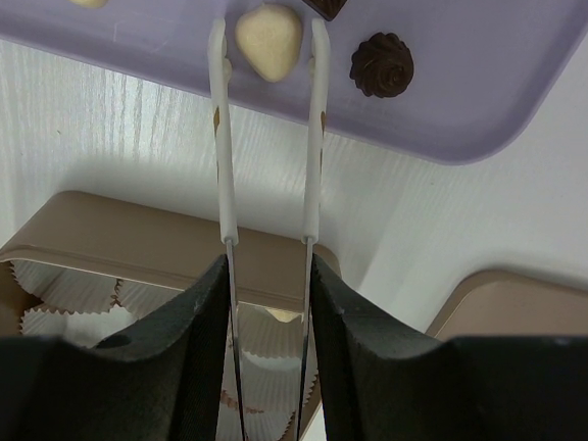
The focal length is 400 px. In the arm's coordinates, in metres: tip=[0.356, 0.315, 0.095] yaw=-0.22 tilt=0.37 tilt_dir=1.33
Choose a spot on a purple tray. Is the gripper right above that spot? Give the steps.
Purple tray: pixel (492, 29)
Where the gripper would land: (268, 171)
Gap right in the picture ≈ 0.105 m
Gap up in the picture ≈ 0.073 m
Picture right, in the arm's axes = (cos(yaw), sin(yaw)) = (cos(-0.22), sin(-0.22)) = (0.976, -0.218)
Picture up, in the arm's axes = (-sin(yaw), cos(yaw)) = (0.218, 0.976)
Move = gap right · picture right + gap up · picture up = 0.105 · (0.976, -0.218) + 0.073 · (0.218, 0.976) = (0.118, 0.048) m
New position = tip + move = (0.356, 0.315) + (0.118, 0.048) = (0.474, 0.363) m
Length of the move = √(0.118² + 0.048²) = 0.127 m
Lined up (within 0.02 m)? 0.127 ≥ 0.02, so no
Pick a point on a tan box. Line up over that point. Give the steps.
Tan box: pixel (86, 233)
Where the gripper would land: (268, 171)
Gap right in the picture ≈ -0.092 m
Gap up in the picture ≈ -0.018 m
Picture right, in the arm's axes = (cos(yaw), sin(yaw)) = (cos(-0.22), sin(-0.22)) = (0.976, -0.218)
Picture up, in the arm's axes = (-sin(yaw), cos(yaw)) = (0.218, 0.976)
Move = gap right · picture right + gap up · picture up = -0.092 · (0.976, -0.218) + (-0.018) · (0.218, 0.976) = (-0.094, 0.002) m
New position = tip + move = (0.356, 0.315) + (-0.094, 0.002) = (0.262, 0.317) m
Length of the move = √((-0.094)² + 0.002²) = 0.094 m
Lined up to begin with (within 0.02 m)? 0.094 ≥ 0.02, so no
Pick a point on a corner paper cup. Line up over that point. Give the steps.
Corner paper cup: pixel (65, 289)
Where the gripper would land: (268, 171)
Gap right in the picture ≈ -0.124 m
Gap up in the picture ≈ -0.070 m
Picture right, in the arm's axes = (cos(yaw), sin(yaw)) = (cos(-0.22), sin(-0.22)) = (0.976, -0.218)
Picture up, in the arm's axes = (-sin(yaw), cos(yaw)) = (0.218, 0.976)
Move = gap right · picture right + gap up · picture up = -0.124 · (0.976, -0.218) + (-0.070) · (0.218, 0.976) = (-0.136, -0.041) m
New position = tip + move = (0.356, 0.315) + (-0.136, -0.041) = (0.220, 0.274) m
Length of the move = √((-0.136)² + (-0.041)²) = 0.142 m
Lined up to begin with (within 0.02 m)? 0.142 ≥ 0.02, so no
